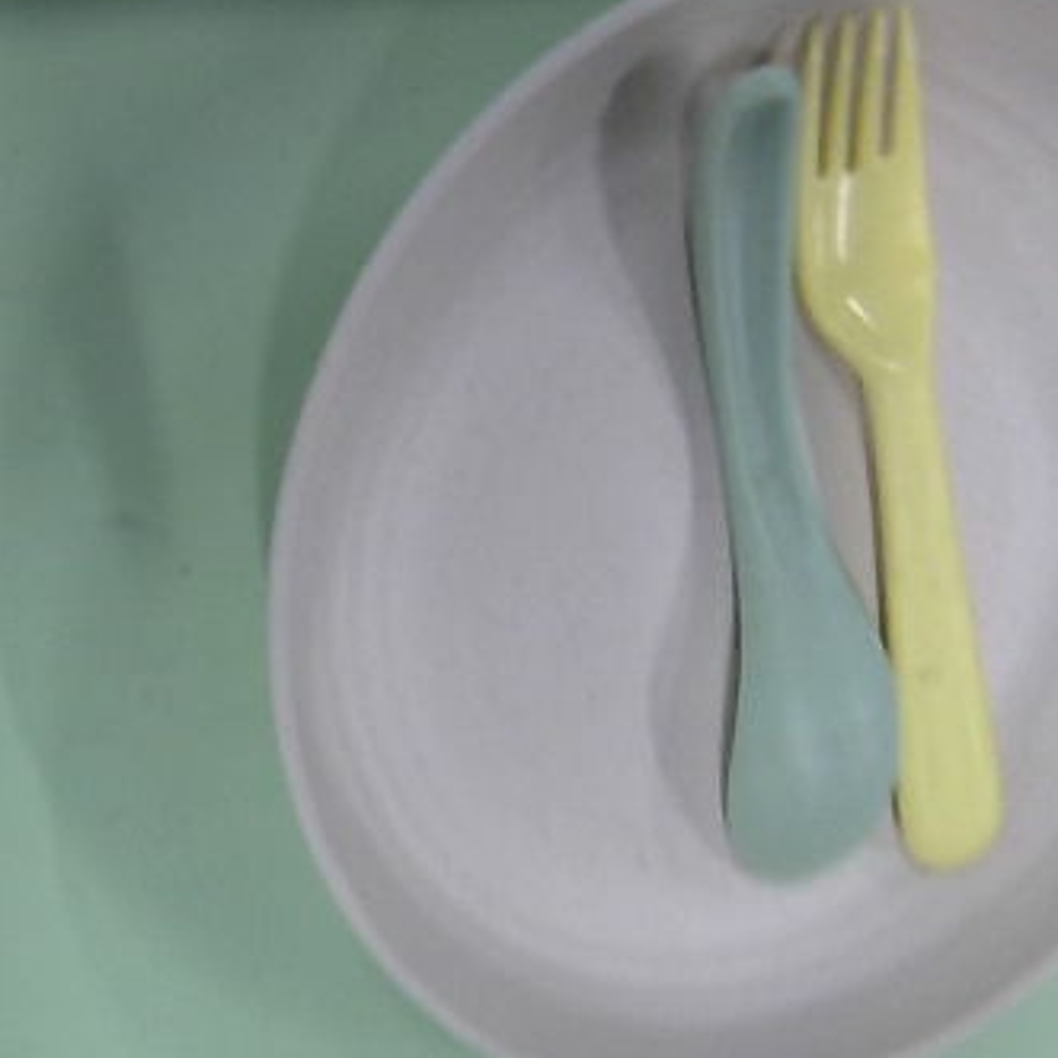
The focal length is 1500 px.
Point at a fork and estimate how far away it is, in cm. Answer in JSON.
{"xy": [861, 244], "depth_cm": 24.5}
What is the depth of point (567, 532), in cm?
24.8
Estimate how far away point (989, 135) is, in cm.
25.8
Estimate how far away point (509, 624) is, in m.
0.249
